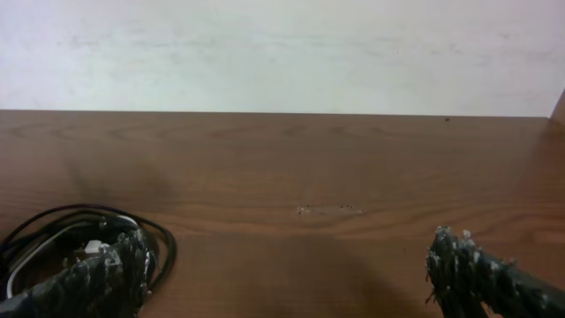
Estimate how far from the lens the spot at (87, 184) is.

15.8 in

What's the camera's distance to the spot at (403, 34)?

20.9 in

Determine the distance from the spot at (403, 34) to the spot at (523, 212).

14.0 in

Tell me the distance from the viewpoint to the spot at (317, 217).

13.7 in

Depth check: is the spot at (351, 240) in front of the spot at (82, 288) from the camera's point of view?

nope

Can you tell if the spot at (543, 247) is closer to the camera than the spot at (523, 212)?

yep

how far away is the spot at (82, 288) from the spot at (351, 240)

11.3 in

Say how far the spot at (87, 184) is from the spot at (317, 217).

12.7 in

